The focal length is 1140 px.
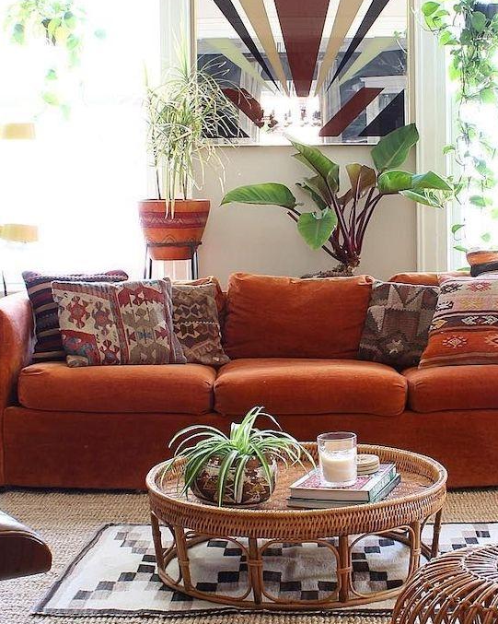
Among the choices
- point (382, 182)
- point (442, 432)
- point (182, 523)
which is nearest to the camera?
point (182, 523)

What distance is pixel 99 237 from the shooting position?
18.6 feet

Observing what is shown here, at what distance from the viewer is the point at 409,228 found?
5412 mm

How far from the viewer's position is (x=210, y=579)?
3239 millimetres

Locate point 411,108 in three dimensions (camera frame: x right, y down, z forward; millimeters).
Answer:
(763, -957, 5368)

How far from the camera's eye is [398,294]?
4585mm

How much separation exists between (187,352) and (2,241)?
155 cm

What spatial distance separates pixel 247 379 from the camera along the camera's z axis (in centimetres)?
414

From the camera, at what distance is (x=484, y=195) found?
210 inches

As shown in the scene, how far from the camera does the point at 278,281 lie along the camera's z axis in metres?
4.77

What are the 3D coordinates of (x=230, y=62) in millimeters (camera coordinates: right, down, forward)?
(-84, -1161, 5365)

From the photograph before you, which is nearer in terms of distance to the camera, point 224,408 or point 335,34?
point 224,408

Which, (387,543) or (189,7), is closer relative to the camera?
(387,543)

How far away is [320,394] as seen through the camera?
407cm

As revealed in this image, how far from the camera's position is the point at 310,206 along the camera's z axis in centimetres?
539

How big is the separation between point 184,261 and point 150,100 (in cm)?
73

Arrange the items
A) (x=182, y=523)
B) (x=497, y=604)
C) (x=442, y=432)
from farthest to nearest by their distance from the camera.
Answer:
(x=442, y=432)
(x=182, y=523)
(x=497, y=604)

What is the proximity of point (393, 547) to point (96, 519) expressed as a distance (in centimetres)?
104

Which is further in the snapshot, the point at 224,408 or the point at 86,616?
the point at 224,408

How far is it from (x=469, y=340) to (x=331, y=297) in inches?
27.2

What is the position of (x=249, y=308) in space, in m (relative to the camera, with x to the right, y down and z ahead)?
(0.00, -0.01, 4.72)

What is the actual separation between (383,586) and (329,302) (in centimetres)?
175

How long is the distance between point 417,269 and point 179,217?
45.8 inches
